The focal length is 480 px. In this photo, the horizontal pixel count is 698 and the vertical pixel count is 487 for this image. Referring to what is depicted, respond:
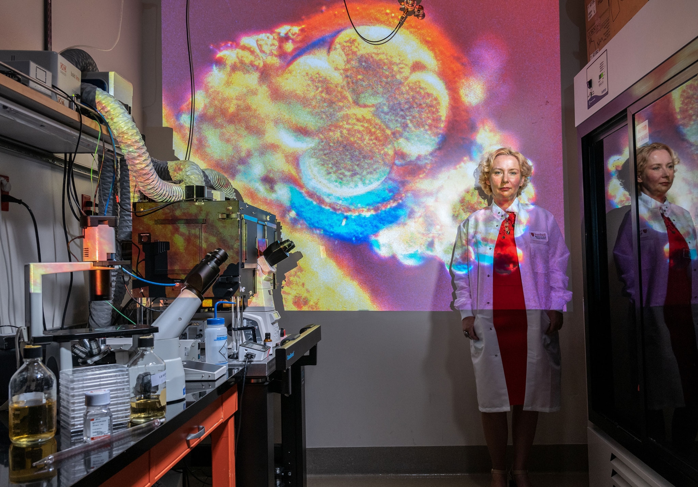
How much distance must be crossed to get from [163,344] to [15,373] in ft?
1.18

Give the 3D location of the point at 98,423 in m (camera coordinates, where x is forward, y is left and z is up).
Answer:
(0.98, 0.51, -0.37)

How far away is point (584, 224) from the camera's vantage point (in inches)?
96.4

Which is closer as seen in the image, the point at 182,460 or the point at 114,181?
the point at 114,181

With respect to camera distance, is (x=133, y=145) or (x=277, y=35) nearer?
(x=133, y=145)

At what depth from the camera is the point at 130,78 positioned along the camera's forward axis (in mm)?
2746

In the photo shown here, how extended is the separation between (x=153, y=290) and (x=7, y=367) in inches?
29.1

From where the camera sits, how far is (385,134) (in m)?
2.82

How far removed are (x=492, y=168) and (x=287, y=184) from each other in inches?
46.8

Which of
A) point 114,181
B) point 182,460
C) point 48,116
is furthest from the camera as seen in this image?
point 182,460

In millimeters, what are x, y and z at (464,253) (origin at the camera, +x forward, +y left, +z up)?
(2717, -651, -56)

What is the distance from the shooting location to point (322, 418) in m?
2.79

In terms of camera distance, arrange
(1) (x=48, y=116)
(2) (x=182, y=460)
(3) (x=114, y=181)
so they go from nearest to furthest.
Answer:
1. (1) (x=48, y=116)
2. (3) (x=114, y=181)
3. (2) (x=182, y=460)

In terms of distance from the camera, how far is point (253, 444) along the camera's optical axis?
159cm

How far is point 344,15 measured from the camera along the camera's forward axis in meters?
2.86

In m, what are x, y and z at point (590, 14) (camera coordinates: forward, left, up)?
(2.60, -1.31, 1.24)

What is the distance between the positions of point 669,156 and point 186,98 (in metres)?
2.48

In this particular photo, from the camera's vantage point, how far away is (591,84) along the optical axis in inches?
89.7

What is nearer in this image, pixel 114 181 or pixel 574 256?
pixel 114 181

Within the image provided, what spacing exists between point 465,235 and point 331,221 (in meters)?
0.77

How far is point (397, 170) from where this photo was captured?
281 centimetres

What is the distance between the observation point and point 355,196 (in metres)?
2.80

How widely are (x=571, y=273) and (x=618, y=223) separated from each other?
62 centimetres
